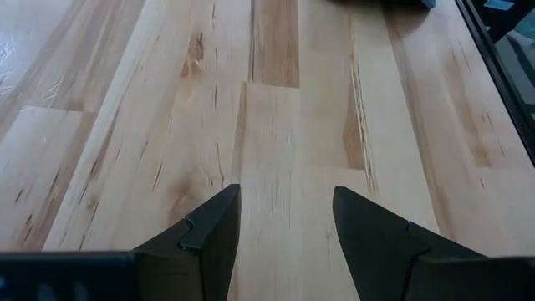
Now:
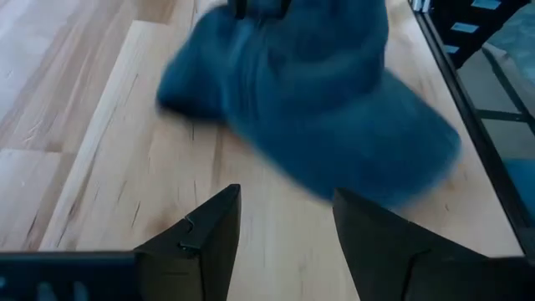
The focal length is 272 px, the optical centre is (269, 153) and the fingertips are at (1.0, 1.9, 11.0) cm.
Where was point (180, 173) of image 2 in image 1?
[203, 134]
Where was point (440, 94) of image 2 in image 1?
[477, 69]
